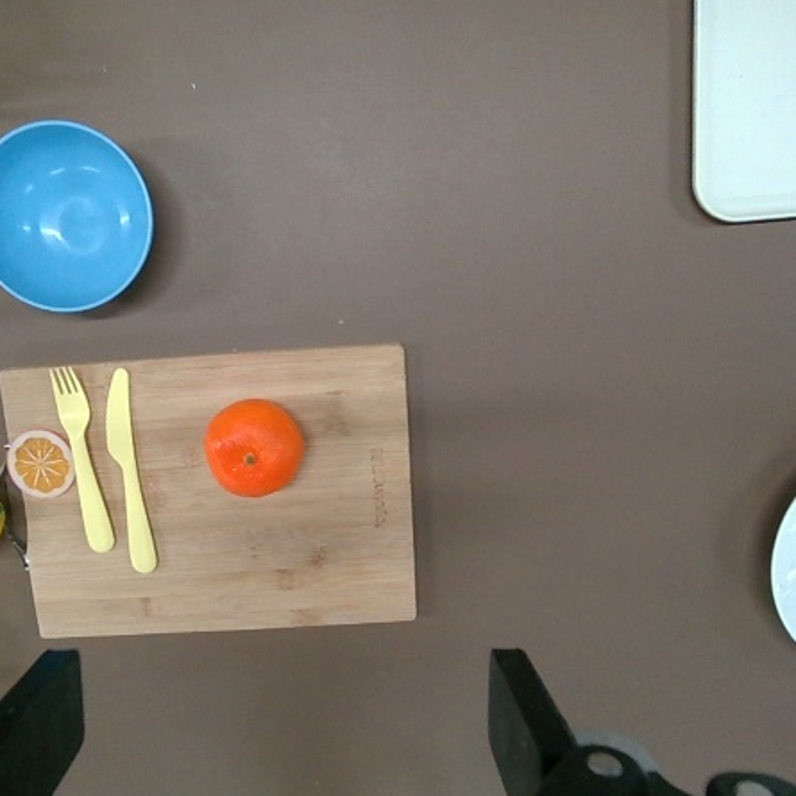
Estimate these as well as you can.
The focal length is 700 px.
Find the depth of the orange near [256, 444]. Answer in a sentence.
Relative to the camera, the orange near [256, 444] sits at a depth of 51 cm.
Can I get the width of the orange near [256, 444]? Answer in a sentence.
The orange near [256, 444] is roughly 7 cm across.
Can I get the width of the cutting board near [315, 551]? Answer in a sentence.
The cutting board near [315, 551] is roughly 32 cm across.
